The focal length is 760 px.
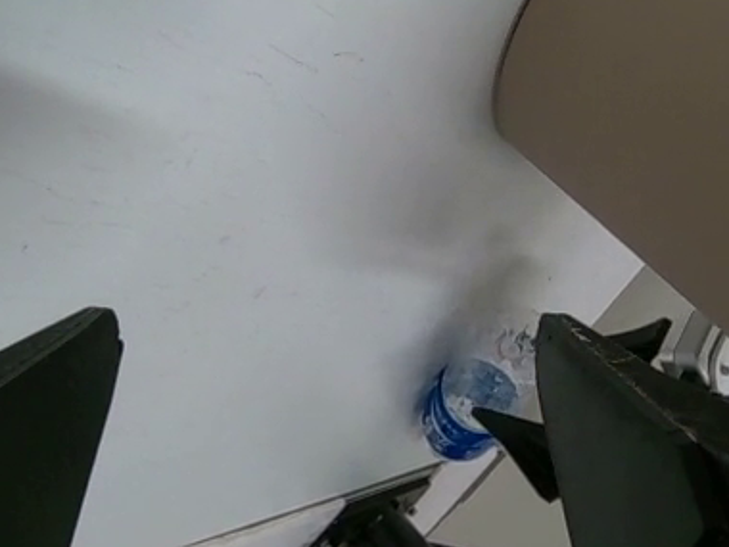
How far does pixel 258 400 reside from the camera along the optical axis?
1.323 ft

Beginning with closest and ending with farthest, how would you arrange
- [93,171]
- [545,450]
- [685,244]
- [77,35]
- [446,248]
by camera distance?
[77,35], [93,171], [685,244], [446,248], [545,450]

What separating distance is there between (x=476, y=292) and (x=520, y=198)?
8.6 centimetres

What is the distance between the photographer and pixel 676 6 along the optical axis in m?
0.274

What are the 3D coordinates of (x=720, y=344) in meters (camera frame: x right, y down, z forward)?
(0.193, 0.038, 0.413)

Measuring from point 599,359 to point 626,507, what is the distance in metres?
0.022

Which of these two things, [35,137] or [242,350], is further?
[242,350]

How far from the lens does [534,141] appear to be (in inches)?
13.54

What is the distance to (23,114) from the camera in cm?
19.1

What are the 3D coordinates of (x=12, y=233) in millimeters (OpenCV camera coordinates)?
(-102, -12, 215)

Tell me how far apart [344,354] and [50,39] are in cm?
28.7

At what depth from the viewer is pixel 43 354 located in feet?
0.383

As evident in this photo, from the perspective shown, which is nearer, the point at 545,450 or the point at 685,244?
the point at 685,244

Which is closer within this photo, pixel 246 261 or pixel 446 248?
pixel 246 261

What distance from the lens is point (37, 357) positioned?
0.375 ft

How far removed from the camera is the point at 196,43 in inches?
8.44

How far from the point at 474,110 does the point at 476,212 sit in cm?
9.2

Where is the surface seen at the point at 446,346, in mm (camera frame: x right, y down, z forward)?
(60, 54, 564)

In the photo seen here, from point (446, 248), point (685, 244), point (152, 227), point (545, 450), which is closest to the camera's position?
point (152, 227)

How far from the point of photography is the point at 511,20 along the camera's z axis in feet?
1.056

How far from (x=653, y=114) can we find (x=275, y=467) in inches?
12.79

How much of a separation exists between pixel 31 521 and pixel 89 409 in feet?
0.086

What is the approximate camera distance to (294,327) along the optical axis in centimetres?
37.5
